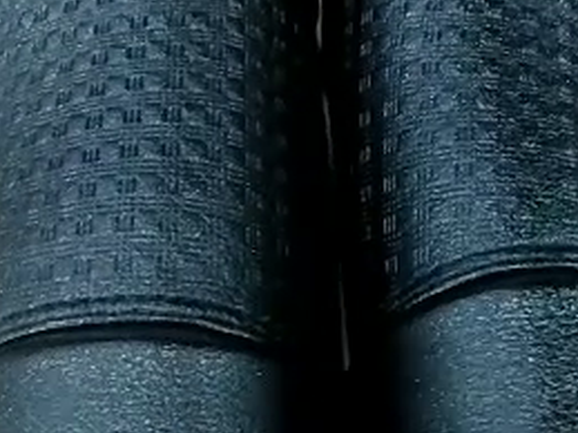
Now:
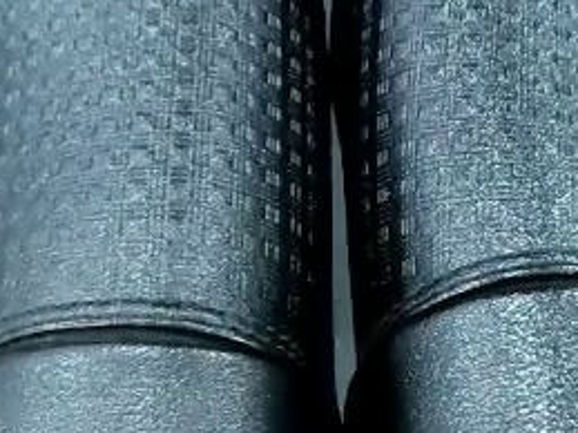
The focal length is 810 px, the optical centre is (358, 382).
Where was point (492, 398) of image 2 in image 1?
moved
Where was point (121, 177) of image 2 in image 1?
moved
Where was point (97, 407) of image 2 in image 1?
moved
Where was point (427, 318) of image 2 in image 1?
moved
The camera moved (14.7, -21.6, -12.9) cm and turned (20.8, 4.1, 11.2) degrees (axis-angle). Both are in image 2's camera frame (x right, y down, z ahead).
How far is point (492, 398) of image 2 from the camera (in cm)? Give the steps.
Match in image 1: it moved, so can't triangulate
Estimated depth ≈ 10.1 cm
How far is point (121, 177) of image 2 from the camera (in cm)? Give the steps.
Match in image 1: it moved, so can't triangulate
Estimated depth ≈ 10.4 cm
